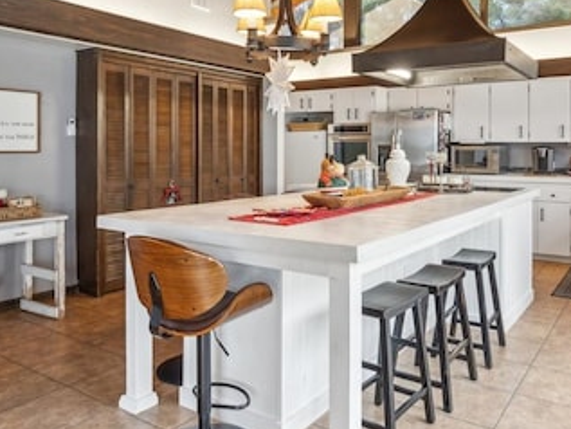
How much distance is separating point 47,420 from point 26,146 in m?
2.66

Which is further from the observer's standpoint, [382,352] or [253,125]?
[253,125]

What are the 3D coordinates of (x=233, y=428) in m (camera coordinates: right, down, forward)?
(-0.21, 0.93, 2.53)

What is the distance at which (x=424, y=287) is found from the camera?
2542 millimetres

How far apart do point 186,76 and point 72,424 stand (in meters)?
3.74

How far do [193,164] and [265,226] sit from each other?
11.8 feet

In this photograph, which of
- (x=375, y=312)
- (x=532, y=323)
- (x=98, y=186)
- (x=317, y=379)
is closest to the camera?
(x=375, y=312)

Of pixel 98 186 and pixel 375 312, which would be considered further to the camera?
pixel 98 186

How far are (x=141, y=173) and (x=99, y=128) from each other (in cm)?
61

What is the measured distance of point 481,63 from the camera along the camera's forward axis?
10.9ft

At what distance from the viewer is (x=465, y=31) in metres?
3.46

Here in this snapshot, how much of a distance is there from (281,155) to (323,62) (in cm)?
186

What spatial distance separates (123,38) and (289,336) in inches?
136

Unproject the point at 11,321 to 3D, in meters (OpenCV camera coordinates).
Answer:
(-2.00, 0.77, 4.32)

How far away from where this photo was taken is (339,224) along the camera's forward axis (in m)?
2.34

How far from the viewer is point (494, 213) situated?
3.16 meters

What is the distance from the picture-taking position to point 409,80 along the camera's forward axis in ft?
14.3

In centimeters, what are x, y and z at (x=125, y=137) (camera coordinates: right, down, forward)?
(-144, -72, 503)

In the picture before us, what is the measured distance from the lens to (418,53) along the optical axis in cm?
352

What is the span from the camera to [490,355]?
3144 mm

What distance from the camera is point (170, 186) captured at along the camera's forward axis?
5442 mm

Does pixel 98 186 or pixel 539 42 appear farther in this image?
pixel 539 42

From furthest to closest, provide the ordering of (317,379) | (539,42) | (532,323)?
(539,42) > (532,323) > (317,379)
